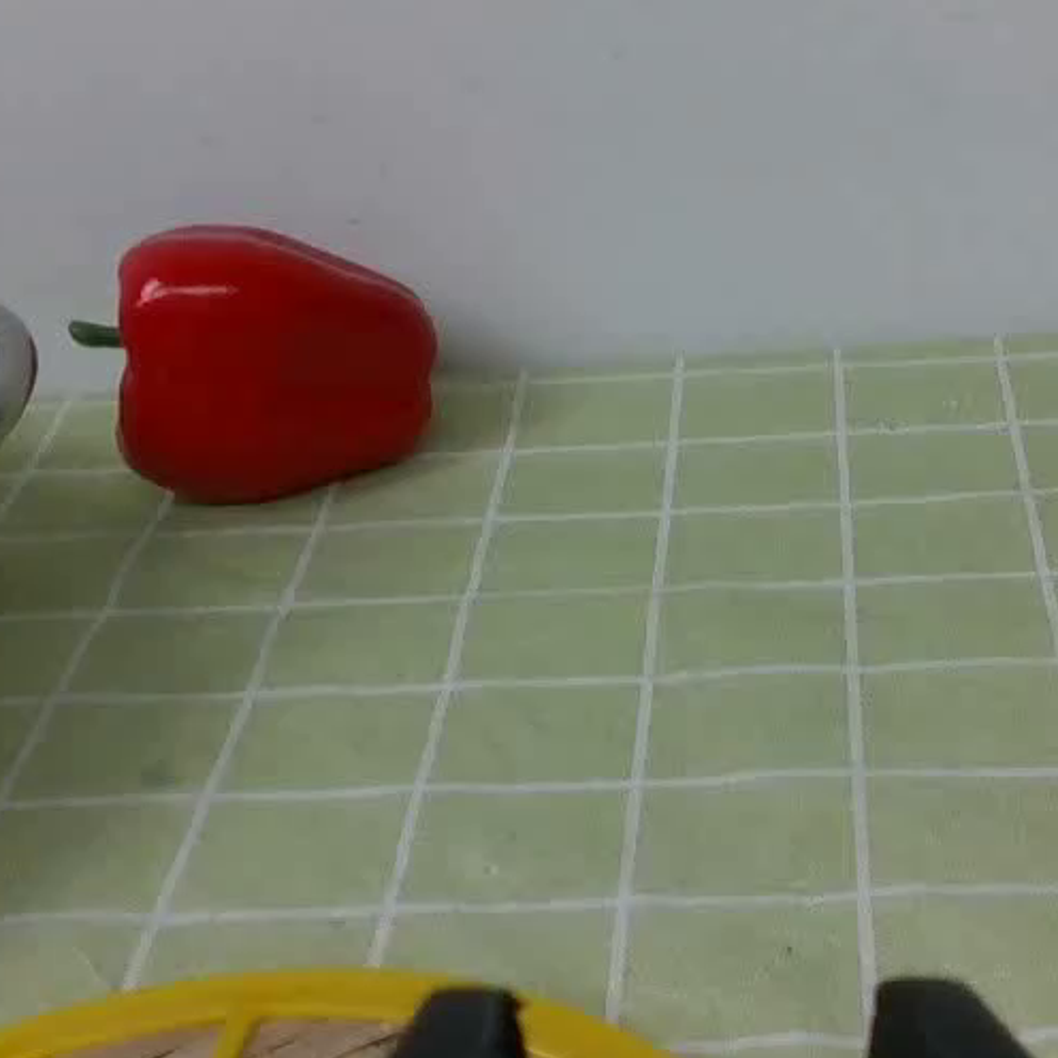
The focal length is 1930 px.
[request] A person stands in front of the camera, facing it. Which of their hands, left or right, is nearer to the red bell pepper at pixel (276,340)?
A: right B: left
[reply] A: right
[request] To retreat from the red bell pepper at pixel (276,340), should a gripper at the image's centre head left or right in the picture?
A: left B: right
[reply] B: right
